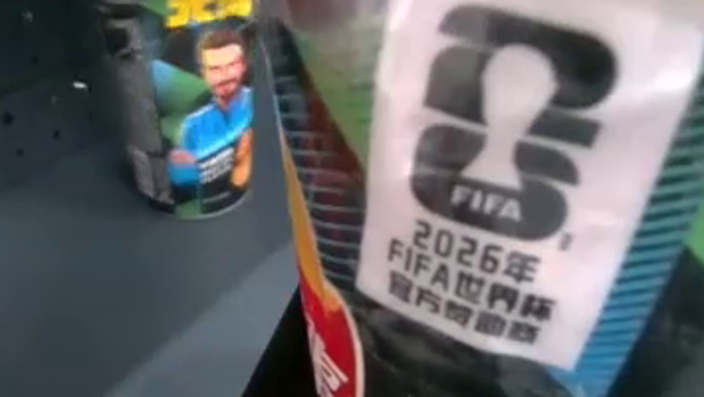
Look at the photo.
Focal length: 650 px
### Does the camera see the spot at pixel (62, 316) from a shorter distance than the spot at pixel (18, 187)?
Yes.

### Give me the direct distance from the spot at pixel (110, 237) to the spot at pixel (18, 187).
Somewhere around 6.8 centimetres.

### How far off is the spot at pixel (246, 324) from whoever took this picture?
Around 34.4 centimetres.

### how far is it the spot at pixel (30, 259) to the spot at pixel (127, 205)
Roughly 6.2 centimetres in a straight line.

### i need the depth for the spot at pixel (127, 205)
It's about 40.1 centimetres away.

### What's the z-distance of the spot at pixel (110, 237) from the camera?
Roughly 38.0 centimetres.

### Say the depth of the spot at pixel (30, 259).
Depth: 36.1 centimetres.

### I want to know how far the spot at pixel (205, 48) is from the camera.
34.1 centimetres from the camera.

